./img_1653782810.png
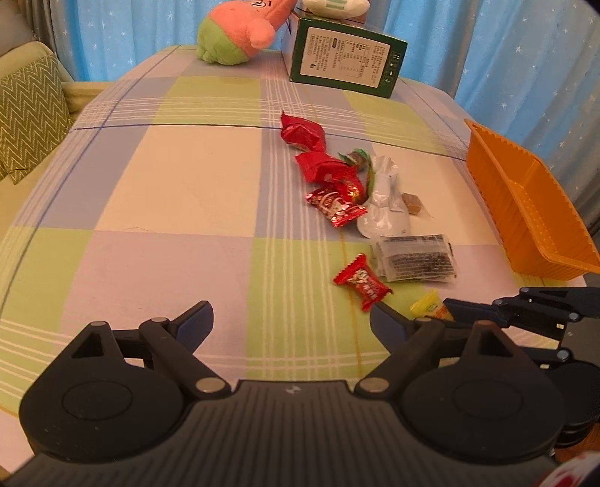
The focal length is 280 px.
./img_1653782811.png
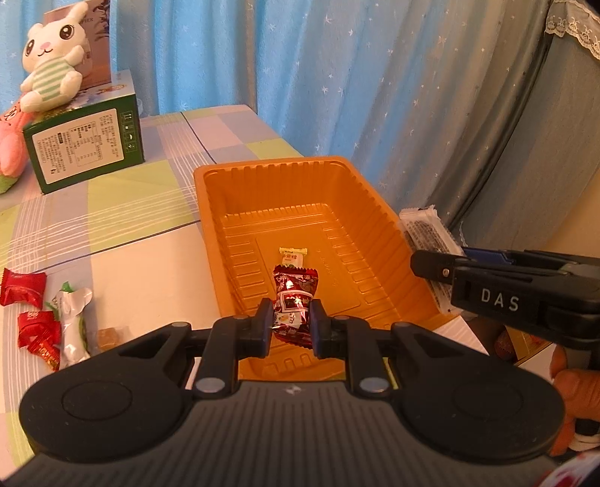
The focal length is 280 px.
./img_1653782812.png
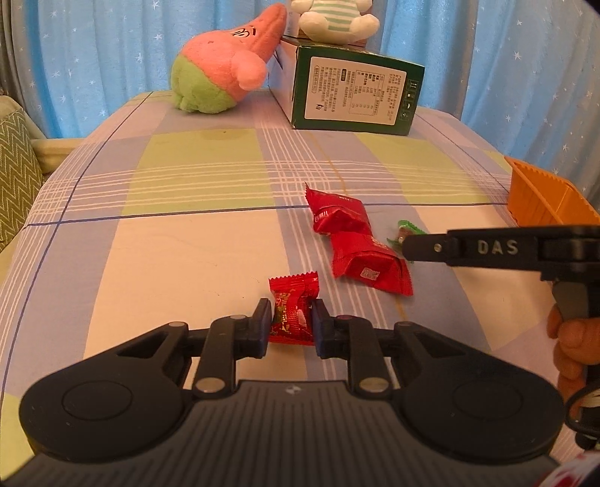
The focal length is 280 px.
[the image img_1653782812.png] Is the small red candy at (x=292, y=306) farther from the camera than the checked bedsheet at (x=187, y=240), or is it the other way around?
the checked bedsheet
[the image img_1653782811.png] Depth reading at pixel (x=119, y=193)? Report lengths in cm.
approximately 36.1cm
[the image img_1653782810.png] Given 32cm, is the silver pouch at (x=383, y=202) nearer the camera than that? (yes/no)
yes
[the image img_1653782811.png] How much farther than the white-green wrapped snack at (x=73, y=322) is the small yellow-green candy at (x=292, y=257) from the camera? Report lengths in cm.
approximately 11.3cm
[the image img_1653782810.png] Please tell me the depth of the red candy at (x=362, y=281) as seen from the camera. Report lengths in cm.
approximately 19.8cm
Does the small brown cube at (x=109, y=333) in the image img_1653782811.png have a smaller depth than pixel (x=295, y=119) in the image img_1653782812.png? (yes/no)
yes
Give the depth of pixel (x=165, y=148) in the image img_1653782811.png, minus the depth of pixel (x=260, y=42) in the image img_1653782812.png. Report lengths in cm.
7.9cm
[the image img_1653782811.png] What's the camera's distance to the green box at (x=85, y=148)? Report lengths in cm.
approximately 33.7cm
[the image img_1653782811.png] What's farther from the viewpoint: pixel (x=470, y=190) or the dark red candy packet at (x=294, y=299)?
pixel (x=470, y=190)
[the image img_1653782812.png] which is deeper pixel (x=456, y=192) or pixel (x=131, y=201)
pixel (x=456, y=192)
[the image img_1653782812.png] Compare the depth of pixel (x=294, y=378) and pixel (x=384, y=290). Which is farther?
pixel (x=384, y=290)
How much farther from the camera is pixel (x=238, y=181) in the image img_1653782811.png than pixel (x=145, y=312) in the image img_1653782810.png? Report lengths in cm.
17.1cm
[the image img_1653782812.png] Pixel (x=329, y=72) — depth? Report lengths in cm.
approximately 33.0cm
